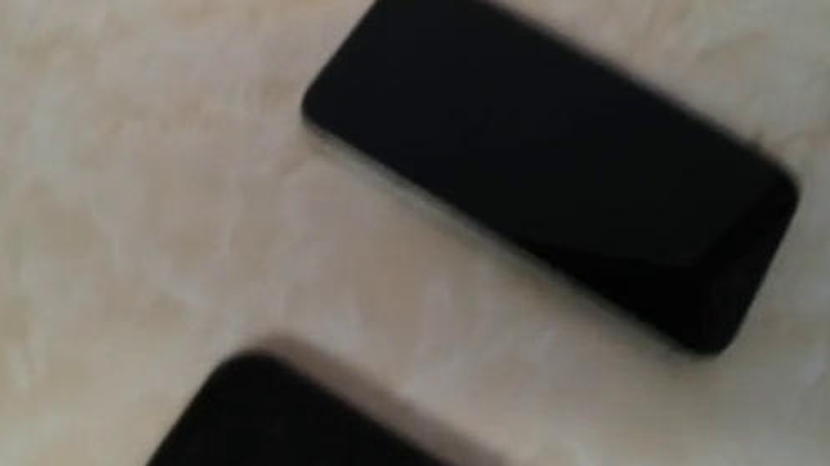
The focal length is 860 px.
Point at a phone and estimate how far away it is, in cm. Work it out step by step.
Pixel: (586, 168)
Edges: (353, 32), (763, 274)
Size in pixels = √((763 − 353)² + (274 − 32)²) = 476 px
Real size ≈ 14.4 cm
Distance = focal length × real size / size in pixels = 860 × 14.4 / 476 = 26.0 cm
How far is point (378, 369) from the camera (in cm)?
23.8
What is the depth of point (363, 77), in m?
0.261
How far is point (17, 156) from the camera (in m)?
0.264
